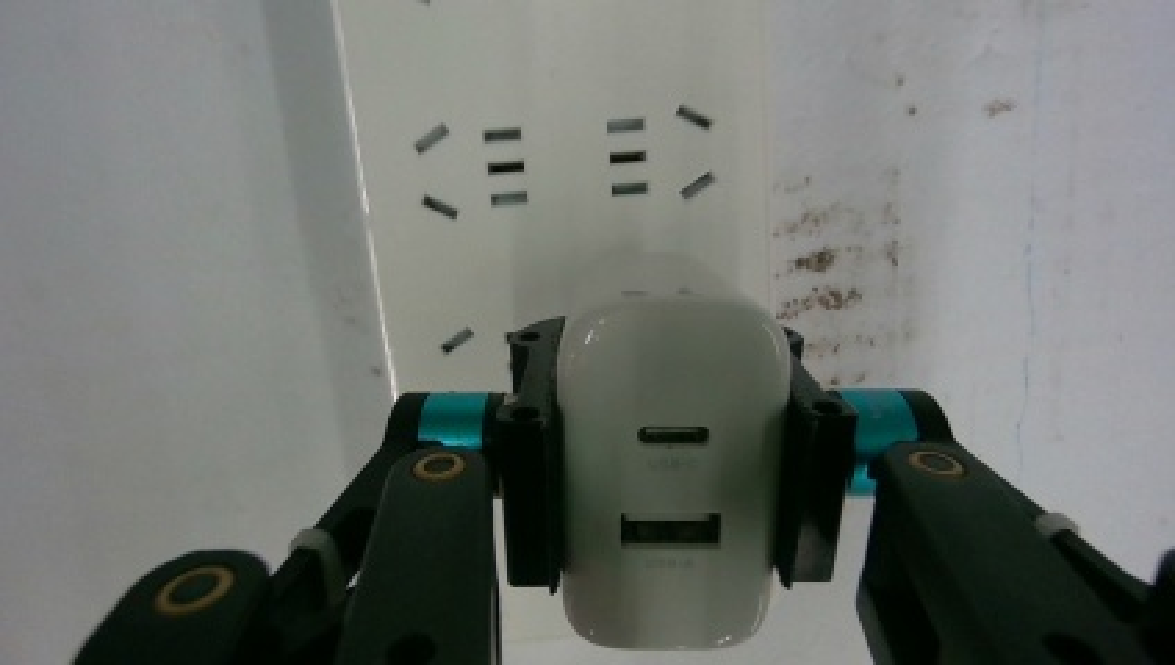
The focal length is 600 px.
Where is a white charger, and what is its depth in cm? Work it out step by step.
Position in the image: (674, 356)
Edge pixels: (566, 451), (780, 451)
Span in pixels = 780 − 566 = 214 px
Actual span ≈ 2.9 cm
Depth = focal length × actual span / span in pixels = 600 × 2.9 / 214 = 8.1 cm
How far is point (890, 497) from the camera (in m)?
0.07
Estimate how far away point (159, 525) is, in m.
0.16
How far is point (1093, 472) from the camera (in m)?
0.17
